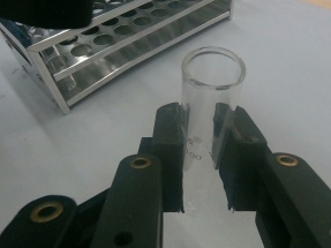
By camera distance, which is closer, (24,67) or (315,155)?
(315,155)

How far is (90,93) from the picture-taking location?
0.255 meters

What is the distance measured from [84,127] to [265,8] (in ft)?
0.964

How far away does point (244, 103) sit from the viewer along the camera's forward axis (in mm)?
232

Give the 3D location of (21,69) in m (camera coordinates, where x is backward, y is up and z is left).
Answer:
(-0.287, 0.060, 0.159)

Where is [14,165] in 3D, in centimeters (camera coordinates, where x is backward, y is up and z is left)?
(-20.7, -3.3, 12.1)

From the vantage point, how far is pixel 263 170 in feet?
0.242

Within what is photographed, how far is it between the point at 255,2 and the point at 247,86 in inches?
7.16

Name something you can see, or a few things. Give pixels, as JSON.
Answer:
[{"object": "clear glass test tube", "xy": [208, 110]}]

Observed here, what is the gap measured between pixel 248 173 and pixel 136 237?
4.3 cm

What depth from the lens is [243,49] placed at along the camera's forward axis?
11.24 inches

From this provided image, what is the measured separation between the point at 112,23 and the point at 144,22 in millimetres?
33

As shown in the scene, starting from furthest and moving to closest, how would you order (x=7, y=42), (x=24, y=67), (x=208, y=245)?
(x=24, y=67), (x=7, y=42), (x=208, y=245)

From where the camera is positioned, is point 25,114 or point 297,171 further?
point 25,114

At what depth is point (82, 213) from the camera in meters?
0.065

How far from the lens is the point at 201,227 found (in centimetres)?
16.4

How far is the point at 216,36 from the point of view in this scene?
0.307m

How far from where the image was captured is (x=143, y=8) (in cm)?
27.0
